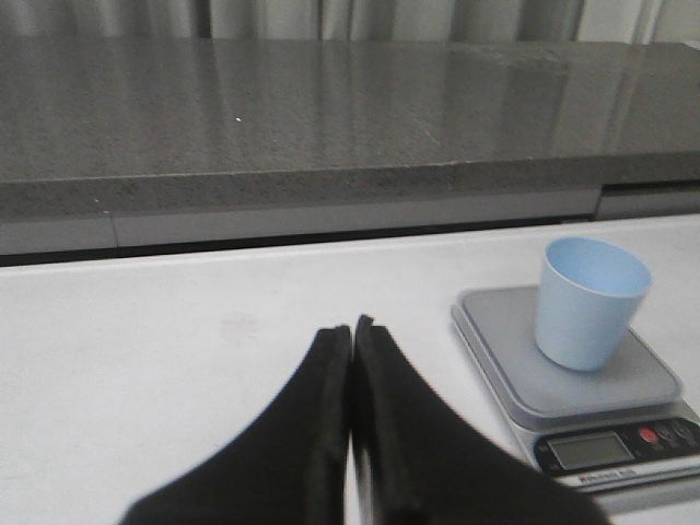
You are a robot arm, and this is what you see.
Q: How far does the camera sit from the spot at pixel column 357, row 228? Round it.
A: 64 centimeters.
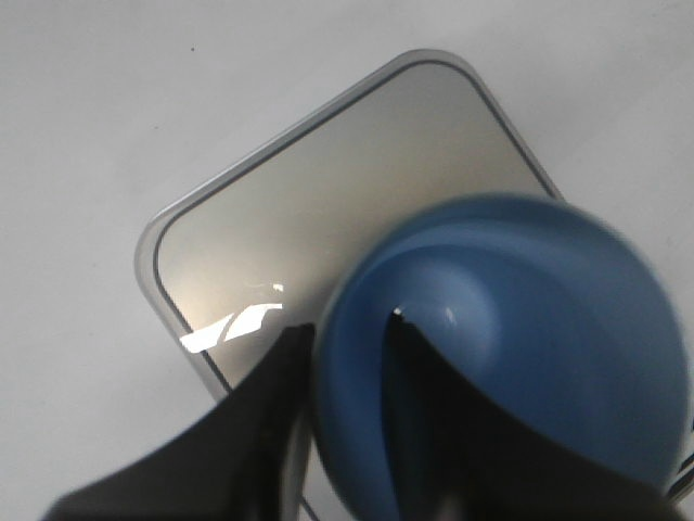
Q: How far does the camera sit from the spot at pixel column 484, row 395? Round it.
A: 9 centimeters.
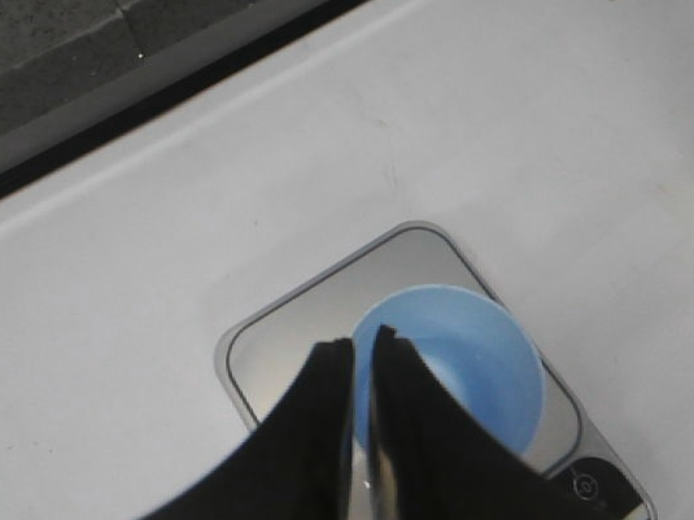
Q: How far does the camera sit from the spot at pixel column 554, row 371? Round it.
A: 32 centimeters.
